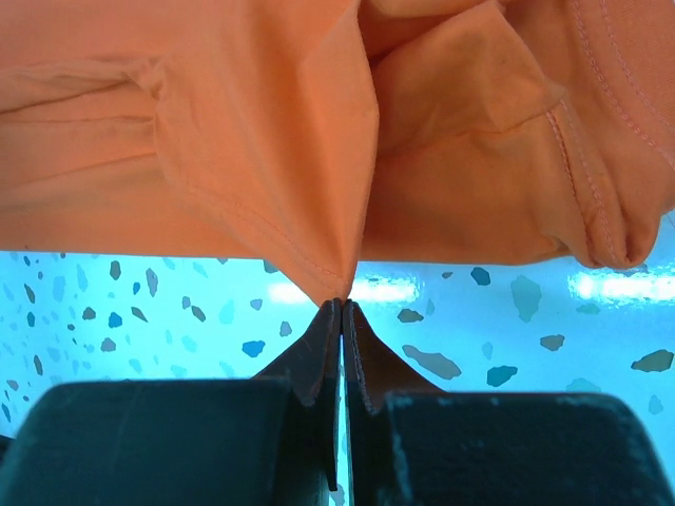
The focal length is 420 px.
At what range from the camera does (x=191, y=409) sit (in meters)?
0.03

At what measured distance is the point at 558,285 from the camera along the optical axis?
17.9 centimetres

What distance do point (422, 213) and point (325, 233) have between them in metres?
0.05

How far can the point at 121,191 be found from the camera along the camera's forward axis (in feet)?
0.94

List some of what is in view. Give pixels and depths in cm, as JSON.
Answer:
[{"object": "cloth", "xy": [264, 147], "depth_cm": 18.6}]

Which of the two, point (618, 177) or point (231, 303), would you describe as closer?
point (618, 177)

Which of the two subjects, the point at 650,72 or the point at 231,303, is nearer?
the point at 650,72

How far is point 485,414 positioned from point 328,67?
16.9cm

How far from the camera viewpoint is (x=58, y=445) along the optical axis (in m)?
0.03

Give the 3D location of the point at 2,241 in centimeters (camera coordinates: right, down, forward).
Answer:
(-31.0, -1.6, 37.0)

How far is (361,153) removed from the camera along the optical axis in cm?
16.5

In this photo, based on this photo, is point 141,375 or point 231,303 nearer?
point 231,303

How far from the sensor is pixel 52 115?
309 mm

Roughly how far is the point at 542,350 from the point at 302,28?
0.603ft

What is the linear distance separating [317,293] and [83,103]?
0.778 feet

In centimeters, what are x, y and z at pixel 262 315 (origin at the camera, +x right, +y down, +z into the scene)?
(-5.2, 3.4, 25.5)

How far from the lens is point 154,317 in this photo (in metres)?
0.30

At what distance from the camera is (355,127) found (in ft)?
0.55
